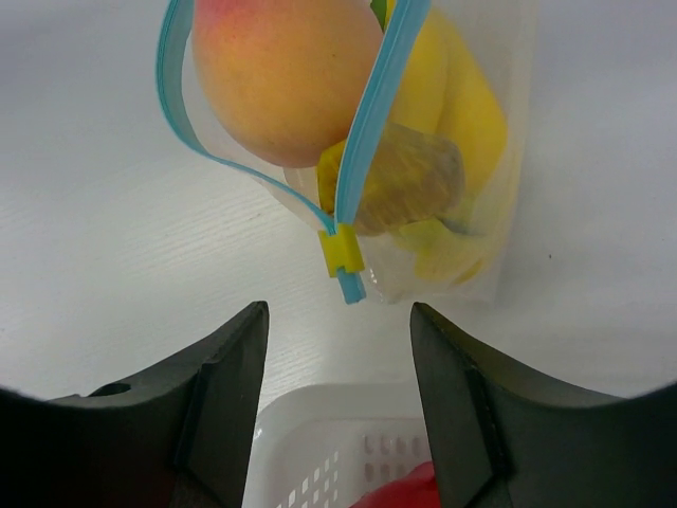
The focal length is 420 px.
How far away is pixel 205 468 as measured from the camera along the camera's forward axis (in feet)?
0.27

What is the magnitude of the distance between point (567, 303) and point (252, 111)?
21.4 cm

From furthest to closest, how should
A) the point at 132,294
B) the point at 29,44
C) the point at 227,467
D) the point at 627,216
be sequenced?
the point at 29,44
the point at 132,294
the point at 627,216
the point at 227,467

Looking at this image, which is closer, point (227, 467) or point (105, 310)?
point (227, 467)

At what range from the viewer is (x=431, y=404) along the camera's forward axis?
118 mm

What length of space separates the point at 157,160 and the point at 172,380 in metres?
0.25

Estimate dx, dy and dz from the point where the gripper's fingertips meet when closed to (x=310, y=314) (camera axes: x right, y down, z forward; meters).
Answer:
(-0.019, 0.017, 0.116)

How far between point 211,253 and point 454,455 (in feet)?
0.72

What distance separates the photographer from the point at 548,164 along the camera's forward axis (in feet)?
0.86

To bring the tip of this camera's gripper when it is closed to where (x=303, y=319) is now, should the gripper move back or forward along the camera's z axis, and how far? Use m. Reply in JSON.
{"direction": "forward", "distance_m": 0.117}

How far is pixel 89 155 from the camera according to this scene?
11.58 inches

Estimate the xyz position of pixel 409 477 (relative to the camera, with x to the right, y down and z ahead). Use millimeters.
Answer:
(33, 107, 202)

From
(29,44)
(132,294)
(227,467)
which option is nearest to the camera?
(227,467)

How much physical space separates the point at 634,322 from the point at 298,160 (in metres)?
0.22

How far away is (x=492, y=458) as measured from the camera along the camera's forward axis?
70mm

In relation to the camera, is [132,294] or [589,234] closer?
[589,234]

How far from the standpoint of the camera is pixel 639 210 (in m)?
0.25

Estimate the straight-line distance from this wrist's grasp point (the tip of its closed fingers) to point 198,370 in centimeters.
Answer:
7.0

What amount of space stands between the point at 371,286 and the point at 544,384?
0.19 m

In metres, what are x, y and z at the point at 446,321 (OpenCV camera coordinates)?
(0.031, 0.019, 0.124)

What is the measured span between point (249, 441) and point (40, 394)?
241mm

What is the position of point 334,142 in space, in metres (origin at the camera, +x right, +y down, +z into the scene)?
(-0.003, -0.044, 0.157)

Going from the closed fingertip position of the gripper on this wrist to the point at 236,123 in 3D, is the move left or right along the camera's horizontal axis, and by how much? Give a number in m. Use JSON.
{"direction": "left", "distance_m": 0.039}

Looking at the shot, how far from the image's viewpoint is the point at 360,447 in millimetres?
251

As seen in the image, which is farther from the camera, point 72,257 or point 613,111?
point 72,257

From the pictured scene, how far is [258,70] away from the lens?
14.4 centimetres

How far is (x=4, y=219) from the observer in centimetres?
29.5
